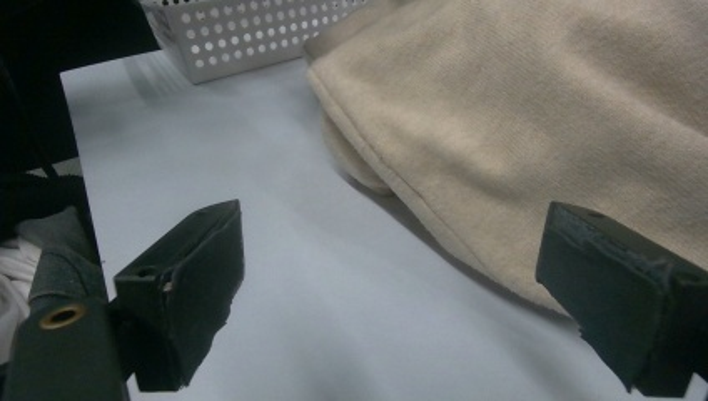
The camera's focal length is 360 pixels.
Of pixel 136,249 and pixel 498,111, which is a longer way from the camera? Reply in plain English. Of pixel 136,249 and pixel 498,111, the more distant from the viewpoint is pixel 136,249.
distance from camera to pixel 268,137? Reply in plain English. The depth of pixel 268,137 is 32.1 cm.
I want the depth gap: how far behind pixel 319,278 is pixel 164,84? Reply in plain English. From the camera, pixel 164,84 is more distant than pixel 319,278 by 24.1 cm.
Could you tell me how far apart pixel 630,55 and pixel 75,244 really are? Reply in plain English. The segment joining pixel 630,55 and pixel 75,244 has a length of 33.1 cm.
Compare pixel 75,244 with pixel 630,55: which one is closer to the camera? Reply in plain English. Checking pixel 75,244 against pixel 630,55, the one with less depth is pixel 630,55.
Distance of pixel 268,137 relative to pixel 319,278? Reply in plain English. The vector from pixel 319,278 to pixel 268,137 has a length of 16.6 cm.
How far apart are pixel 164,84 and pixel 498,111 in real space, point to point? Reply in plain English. Pixel 164,84 and pixel 498,111 are 41.1 cm apart.
